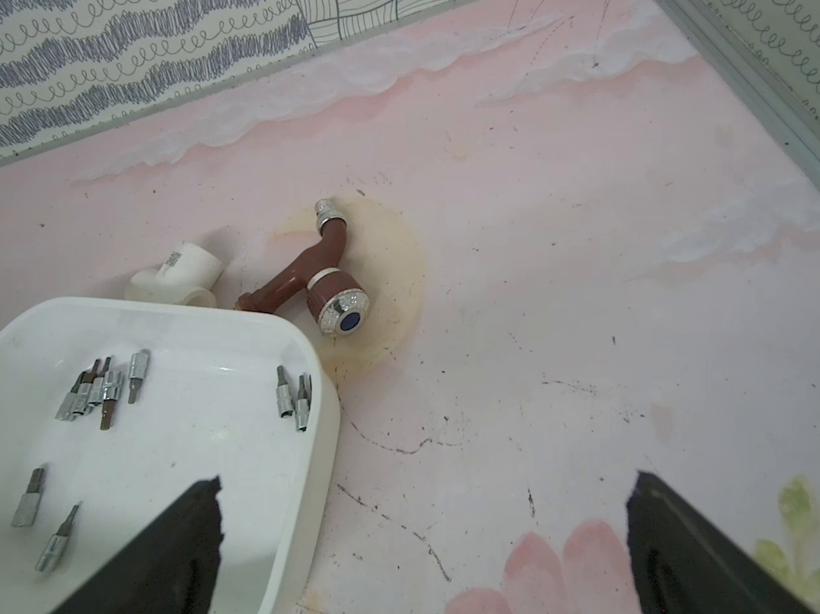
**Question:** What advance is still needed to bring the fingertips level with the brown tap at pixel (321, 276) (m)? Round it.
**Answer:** 0.20 meters.

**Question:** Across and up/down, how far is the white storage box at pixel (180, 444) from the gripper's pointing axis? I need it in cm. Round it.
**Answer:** 16 centimeters left, 15 centimeters down.

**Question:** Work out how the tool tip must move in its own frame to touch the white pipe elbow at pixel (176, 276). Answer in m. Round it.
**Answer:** 0.18 meters left, 0.07 meters down, 0.22 meters forward.

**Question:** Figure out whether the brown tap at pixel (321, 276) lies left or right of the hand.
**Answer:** Left.

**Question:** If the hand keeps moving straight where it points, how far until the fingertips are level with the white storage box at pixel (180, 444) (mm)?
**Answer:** 144 millimeters.

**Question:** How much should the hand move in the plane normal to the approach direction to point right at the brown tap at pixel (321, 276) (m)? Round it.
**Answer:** 0.07 meters left, 0.06 meters down.

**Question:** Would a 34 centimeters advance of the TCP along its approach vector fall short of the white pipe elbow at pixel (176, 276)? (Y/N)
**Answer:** N.

